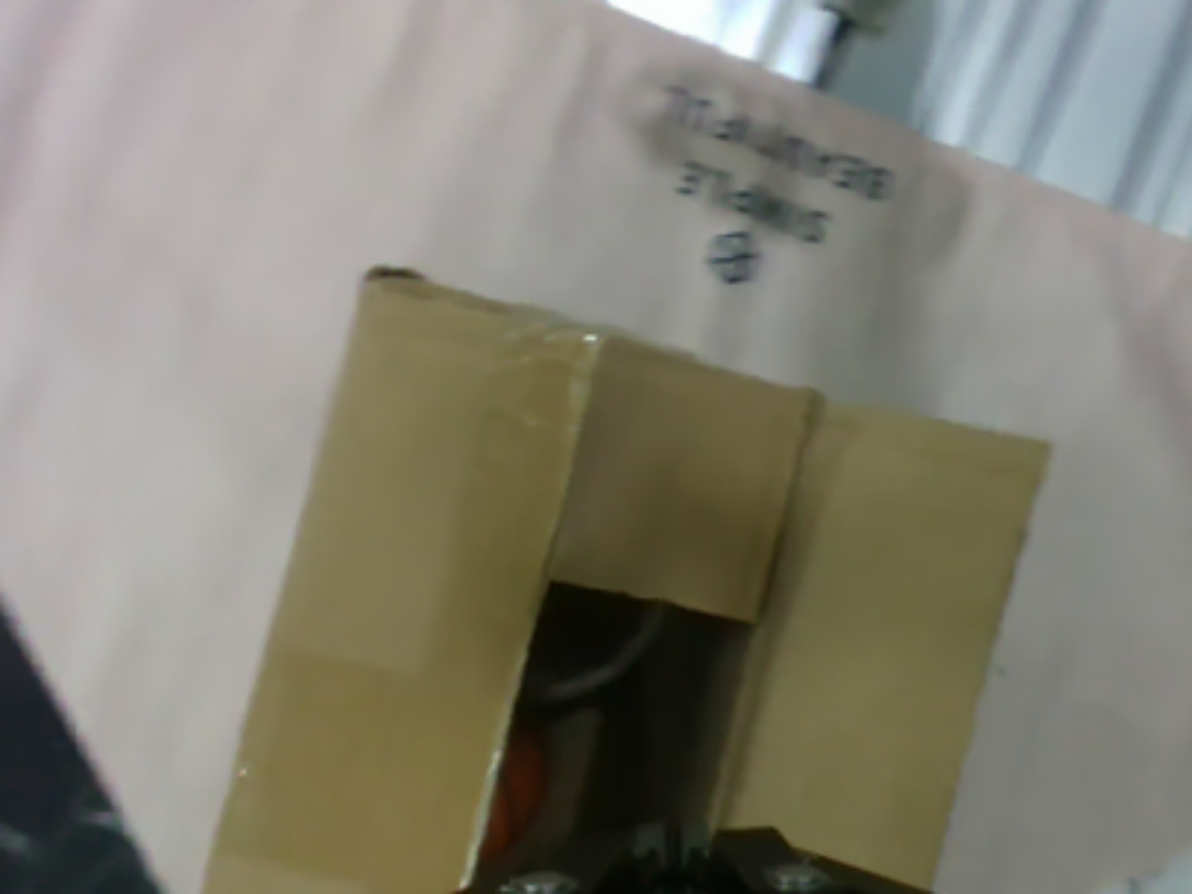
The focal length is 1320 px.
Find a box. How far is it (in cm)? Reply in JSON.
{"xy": [578, 485], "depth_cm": 29.3}
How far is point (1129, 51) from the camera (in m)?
0.48
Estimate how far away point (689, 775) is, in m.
0.34
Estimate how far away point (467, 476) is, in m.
0.28
